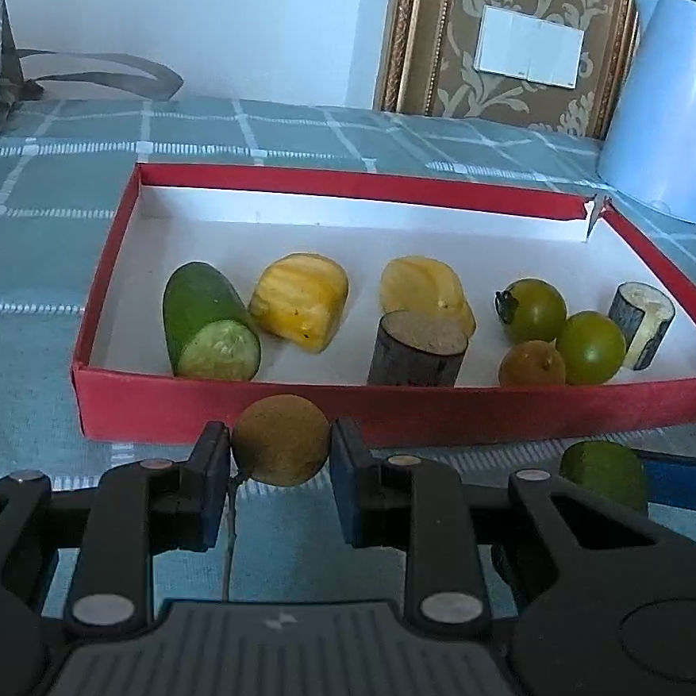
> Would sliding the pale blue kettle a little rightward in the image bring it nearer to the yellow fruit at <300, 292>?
no
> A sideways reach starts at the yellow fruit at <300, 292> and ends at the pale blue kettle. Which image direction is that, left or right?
right
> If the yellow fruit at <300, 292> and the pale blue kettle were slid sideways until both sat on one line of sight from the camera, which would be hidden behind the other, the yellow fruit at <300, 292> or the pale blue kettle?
the pale blue kettle
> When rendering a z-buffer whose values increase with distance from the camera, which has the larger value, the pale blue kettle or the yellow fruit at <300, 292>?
the pale blue kettle
